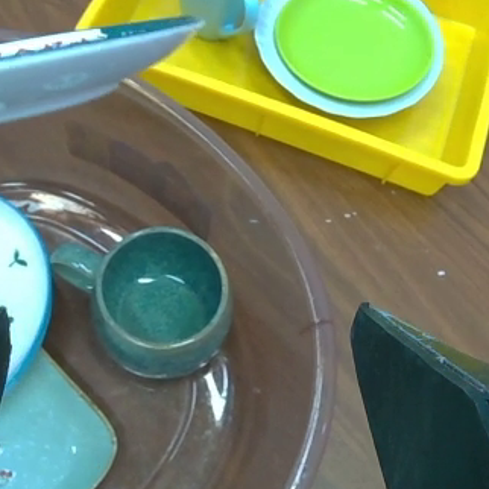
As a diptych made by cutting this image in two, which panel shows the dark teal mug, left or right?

left

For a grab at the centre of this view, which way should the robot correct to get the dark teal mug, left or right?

left

